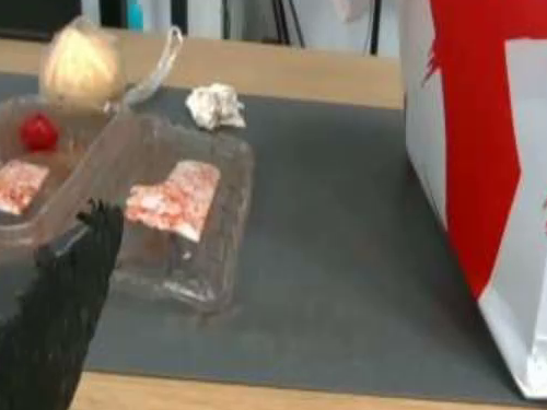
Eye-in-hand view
The distance between the lens and point (235,7) is 2176 millimetres.
Point (437,137) appears at a camera distance of 317 millimetres.
In this photo, of point (221,1) and point (187,370), the one closer to the camera is point (187,370).
